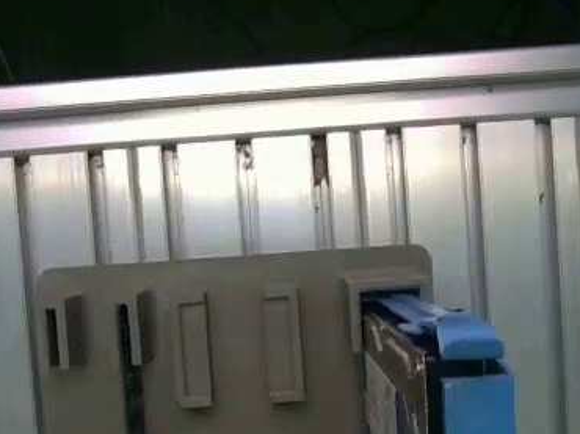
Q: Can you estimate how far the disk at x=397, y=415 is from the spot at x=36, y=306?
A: 0.186 meters
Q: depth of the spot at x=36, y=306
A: 0.303 meters
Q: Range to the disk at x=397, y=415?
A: 0.214 meters
